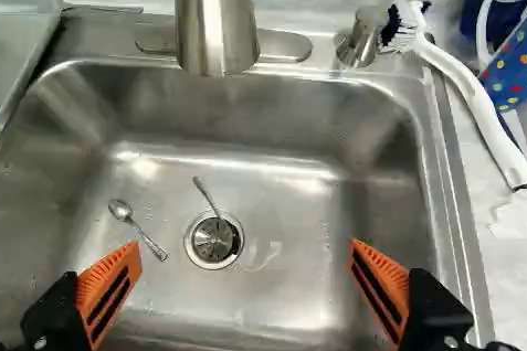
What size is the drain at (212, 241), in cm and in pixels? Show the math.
True size ≈ 10.9 cm
Opposite edges: (193, 261), (234, 220)
Size in the image = √((234 - 193)² + (261 - 220)²) = 58 px
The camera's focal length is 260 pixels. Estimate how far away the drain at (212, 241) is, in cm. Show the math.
Depth = focal length · true size / size in the image = 260 · 10.9 / 58 = 48.9 cm
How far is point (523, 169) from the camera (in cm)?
29.1
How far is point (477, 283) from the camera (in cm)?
26.3
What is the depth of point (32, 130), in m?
0.37
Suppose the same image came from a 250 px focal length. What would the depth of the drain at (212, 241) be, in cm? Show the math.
Depth = focal length · true size / size in the image = 250 · 10.9 / 58 = 47.0 cm
